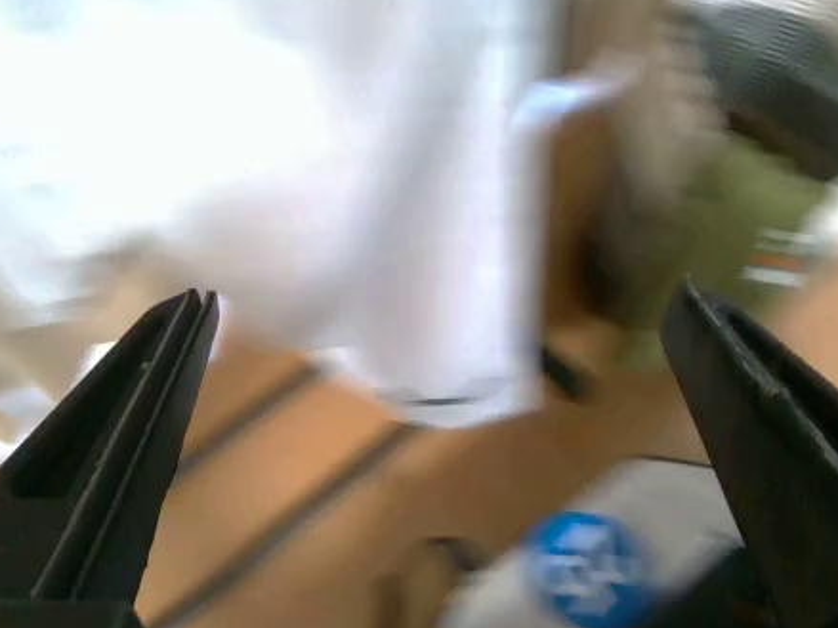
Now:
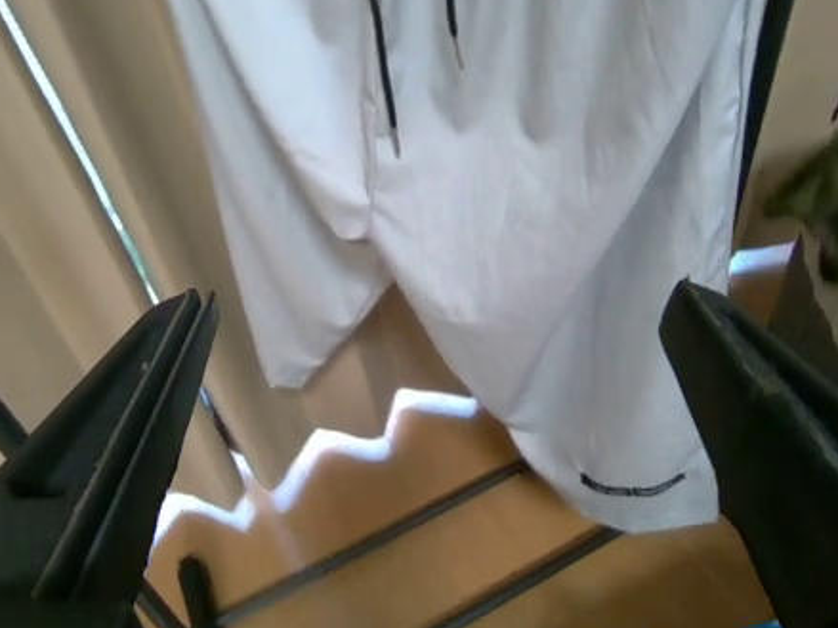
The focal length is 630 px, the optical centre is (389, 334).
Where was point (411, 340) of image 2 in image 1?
hidden
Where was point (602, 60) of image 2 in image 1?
out of view
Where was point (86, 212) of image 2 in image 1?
out of view
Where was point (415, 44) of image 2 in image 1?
out of view
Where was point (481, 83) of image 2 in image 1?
out of view
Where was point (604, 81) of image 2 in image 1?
out of view
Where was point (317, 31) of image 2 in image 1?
out of view
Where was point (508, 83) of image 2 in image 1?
out of view
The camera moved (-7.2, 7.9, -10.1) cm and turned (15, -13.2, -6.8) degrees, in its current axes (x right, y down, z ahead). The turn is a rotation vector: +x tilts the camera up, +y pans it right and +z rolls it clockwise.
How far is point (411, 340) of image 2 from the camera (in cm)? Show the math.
In image 1: hidden, so can't triangulate
Estimated depth: about 101.1 cm
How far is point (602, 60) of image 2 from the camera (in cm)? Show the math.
In image 1: out of view, so can't triangulate
Estimated depth: about 34.1 cm
